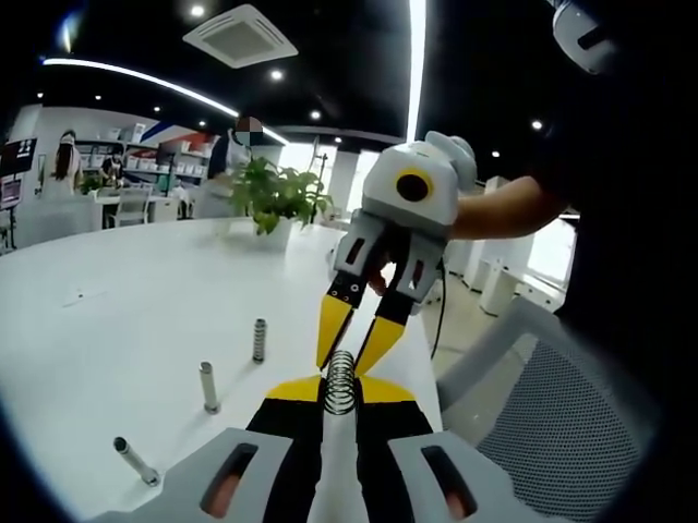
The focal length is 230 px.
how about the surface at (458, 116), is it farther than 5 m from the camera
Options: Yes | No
No

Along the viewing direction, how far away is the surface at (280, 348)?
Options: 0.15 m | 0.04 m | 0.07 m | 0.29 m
0.29 m

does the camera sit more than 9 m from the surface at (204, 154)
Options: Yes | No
No

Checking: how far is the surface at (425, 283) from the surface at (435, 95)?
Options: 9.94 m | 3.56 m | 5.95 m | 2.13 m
3.56 m

